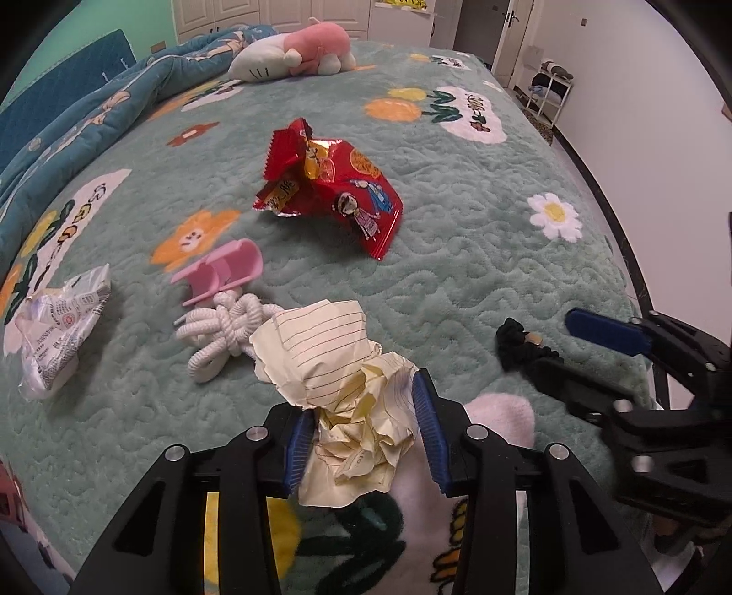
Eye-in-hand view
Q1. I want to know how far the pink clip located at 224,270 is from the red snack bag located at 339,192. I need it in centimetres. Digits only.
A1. 9

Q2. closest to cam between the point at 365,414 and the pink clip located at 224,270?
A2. point at 365,414

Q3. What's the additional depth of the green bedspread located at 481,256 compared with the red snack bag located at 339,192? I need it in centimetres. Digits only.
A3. 3

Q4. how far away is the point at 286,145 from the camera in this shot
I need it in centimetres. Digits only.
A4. 16

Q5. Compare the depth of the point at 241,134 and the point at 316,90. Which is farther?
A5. point at 316,90

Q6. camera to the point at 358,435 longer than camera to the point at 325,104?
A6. No

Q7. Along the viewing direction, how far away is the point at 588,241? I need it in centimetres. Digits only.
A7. 20

